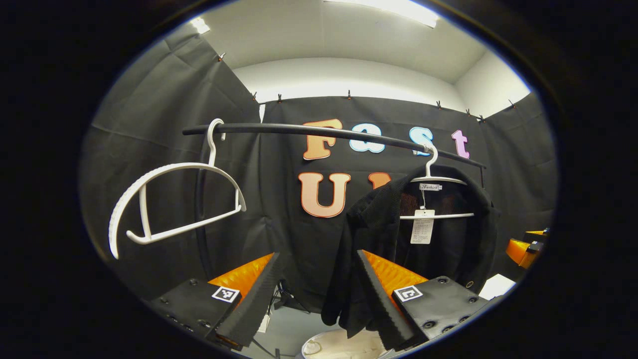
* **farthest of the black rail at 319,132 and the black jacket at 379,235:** the black jacket
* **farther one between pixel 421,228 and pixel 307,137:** pixel 307,137
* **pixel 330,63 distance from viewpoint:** 132 cm
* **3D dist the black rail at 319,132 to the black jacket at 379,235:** 28 cm
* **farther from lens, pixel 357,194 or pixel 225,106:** pixel 357,194
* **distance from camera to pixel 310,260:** 105 cm
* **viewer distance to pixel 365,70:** 127 cm
